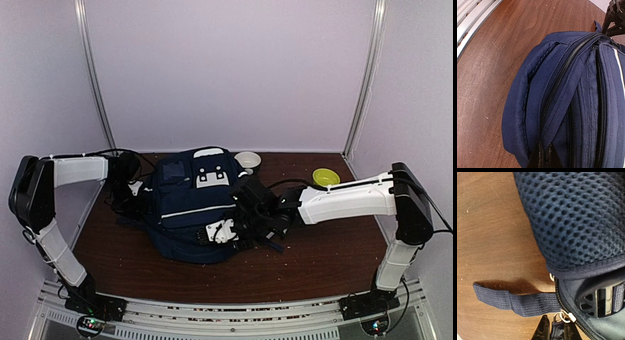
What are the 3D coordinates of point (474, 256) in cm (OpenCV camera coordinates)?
(-7.7, 0.0, 12.1)

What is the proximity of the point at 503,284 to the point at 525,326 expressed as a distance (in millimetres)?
71

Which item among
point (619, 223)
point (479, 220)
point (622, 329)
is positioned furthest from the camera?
point (479, 220)

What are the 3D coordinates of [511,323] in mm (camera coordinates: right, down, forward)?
(-45, 95, 146)

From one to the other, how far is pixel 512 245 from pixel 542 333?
0.083 metres

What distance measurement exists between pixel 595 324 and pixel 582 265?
0.051 meters

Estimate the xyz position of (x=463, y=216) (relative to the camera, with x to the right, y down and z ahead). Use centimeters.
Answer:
(-8.8, -4.4, 10.9)

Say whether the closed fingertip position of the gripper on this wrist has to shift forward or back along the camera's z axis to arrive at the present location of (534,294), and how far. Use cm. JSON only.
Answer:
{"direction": "forward", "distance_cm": 2.8}

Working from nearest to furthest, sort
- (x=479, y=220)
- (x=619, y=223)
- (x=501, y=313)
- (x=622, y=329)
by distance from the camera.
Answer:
1. (x=619, y=223)
2. (x=622, y=329)
3. (x=479, y=220)
4. (x=501, y=313)

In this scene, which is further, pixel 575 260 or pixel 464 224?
pixel 464 224

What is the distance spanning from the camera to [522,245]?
112mm

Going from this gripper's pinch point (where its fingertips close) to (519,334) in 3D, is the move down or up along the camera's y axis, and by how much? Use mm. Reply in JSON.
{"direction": "down", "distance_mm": 65}

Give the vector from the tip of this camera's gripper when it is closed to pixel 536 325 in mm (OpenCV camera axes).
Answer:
(-20, 40, 52)

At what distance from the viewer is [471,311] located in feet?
0.489

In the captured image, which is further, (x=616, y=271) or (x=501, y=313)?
(x=501, y=313)

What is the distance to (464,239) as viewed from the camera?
0.117m

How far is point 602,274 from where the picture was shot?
0.060 m

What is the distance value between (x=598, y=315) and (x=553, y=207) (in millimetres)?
72

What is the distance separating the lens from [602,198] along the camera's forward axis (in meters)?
0.045

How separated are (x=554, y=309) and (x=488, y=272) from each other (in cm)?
8.4

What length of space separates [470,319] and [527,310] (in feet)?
0.418

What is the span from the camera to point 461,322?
0.165m

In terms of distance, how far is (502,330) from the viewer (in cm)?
15.4

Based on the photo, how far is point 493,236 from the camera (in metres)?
0.113

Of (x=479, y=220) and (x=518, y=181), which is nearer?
(x=518, y=181)

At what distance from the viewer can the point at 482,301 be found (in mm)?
140

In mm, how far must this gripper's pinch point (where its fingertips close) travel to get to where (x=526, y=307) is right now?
34
